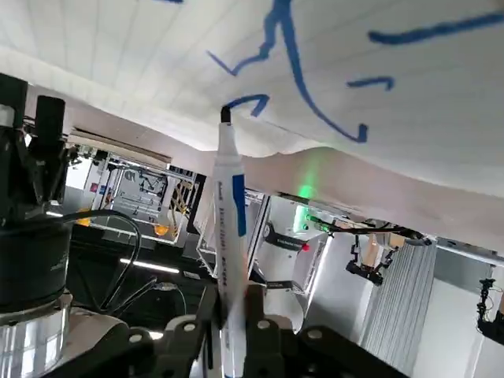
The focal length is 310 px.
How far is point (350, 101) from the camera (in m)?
0.082
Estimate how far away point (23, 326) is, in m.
0.219
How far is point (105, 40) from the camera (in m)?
0.087
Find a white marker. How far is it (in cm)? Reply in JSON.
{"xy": [228, 169], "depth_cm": 12.2}
